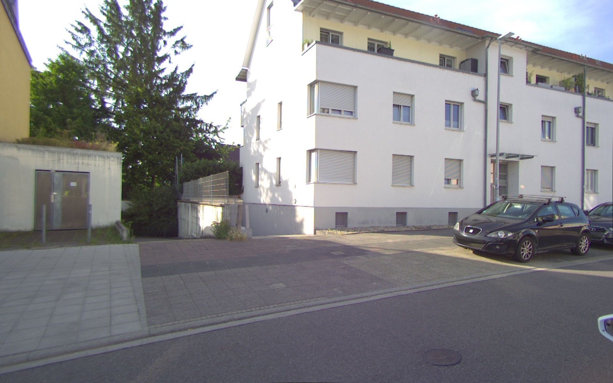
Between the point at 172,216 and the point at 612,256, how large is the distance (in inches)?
856

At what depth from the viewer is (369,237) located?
10.1 metres

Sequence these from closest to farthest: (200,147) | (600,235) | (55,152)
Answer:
1. (600,235)
2. (55,152)
3. (200,147)

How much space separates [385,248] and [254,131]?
42.8ft

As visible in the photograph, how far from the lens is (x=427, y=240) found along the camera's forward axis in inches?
385

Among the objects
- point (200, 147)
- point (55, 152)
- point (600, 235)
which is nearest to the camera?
point (600, 235)

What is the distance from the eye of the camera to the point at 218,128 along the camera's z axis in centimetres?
3462

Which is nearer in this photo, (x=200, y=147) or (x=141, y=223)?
(x=141, y=223)

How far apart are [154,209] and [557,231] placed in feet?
73.3

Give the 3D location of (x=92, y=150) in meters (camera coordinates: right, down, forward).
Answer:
(-7.94, -1.53, 11.51)

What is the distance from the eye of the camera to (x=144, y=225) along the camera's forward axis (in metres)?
21.7

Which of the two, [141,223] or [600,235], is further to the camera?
[141,223]

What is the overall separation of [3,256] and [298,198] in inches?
376

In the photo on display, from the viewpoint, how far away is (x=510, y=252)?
760cm

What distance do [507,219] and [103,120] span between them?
99.1ft

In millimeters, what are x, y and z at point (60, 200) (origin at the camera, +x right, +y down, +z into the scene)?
(-8696, 216, 11003)

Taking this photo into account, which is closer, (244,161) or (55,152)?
(55,152)

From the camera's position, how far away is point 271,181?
16.7 metres

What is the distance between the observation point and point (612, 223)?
9529mm

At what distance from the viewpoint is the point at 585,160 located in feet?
62.9

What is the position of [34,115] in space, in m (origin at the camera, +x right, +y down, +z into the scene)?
(-17.28, -4.75, 19.84)

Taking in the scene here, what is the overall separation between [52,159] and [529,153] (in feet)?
69.7

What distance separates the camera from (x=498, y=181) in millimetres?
17466
